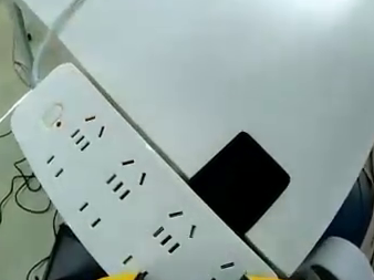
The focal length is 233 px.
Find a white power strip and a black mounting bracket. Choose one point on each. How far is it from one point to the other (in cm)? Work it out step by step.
White power strip: pixel (129, 201), depth ≈ 13.1 cm
Black mounting bracket: pixel (239, 180), depth ≈ 15.0 cm
Gap in the image plane ≈ 6.9 cm
Depth gap = 15.0 − 13.1 = 1.9 cm
Straight-line distance = √(gap in the image plane² + depth gap²) = √(6.9² + 1.9²) = 7.2 cm
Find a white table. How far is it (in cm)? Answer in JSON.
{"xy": [283, 35], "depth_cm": 19.3}
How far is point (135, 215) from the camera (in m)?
0.130
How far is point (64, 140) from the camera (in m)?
0.140
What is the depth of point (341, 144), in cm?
16.4
